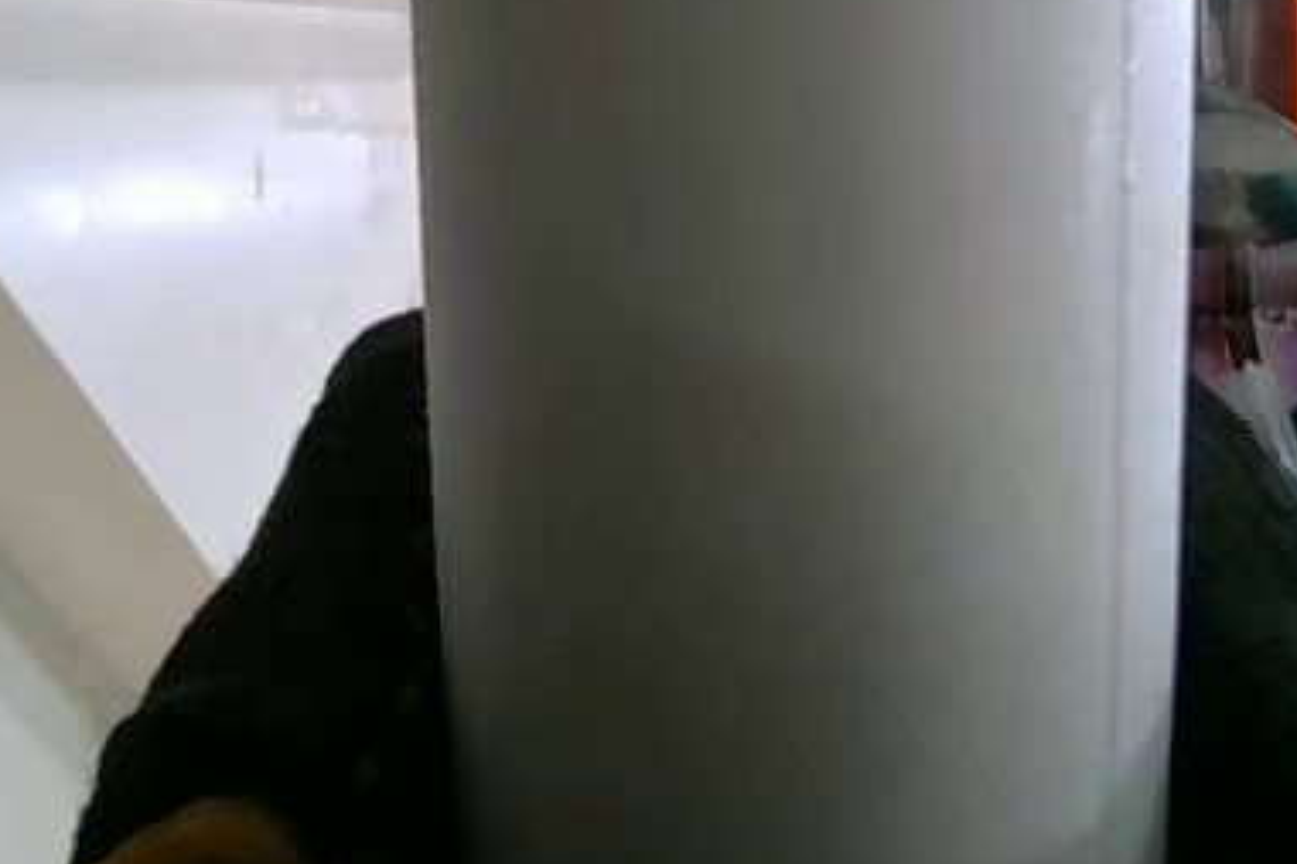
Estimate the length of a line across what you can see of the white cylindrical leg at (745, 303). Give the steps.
Physical span ≈ 3.2 cm
Opposite edges: (431, 303), (1179, 303)
Span in the image = 1179 - 431 = 748 px
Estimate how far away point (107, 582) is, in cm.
19.6
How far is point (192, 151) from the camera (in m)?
0.239
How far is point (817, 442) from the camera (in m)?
0.053
